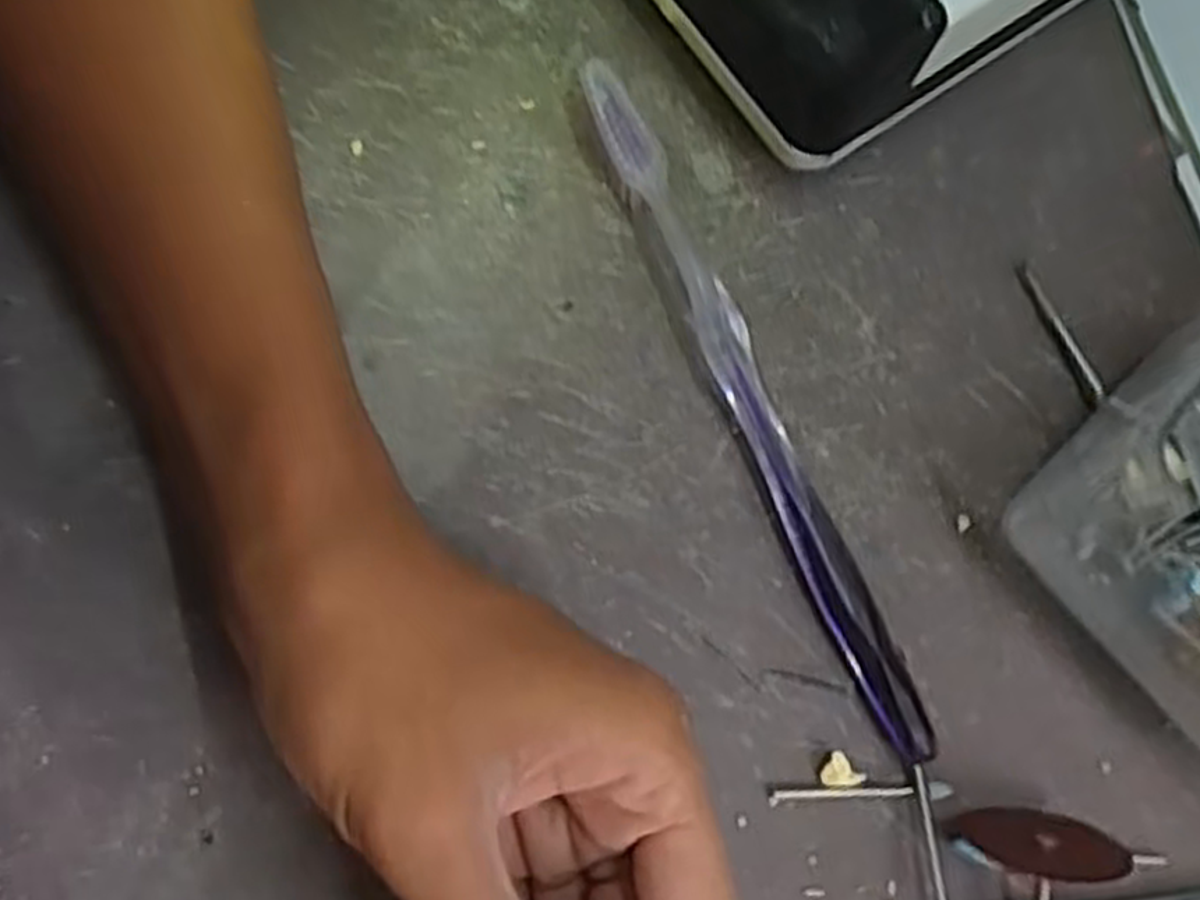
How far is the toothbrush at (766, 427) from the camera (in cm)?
27.0
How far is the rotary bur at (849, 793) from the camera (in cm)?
25.6
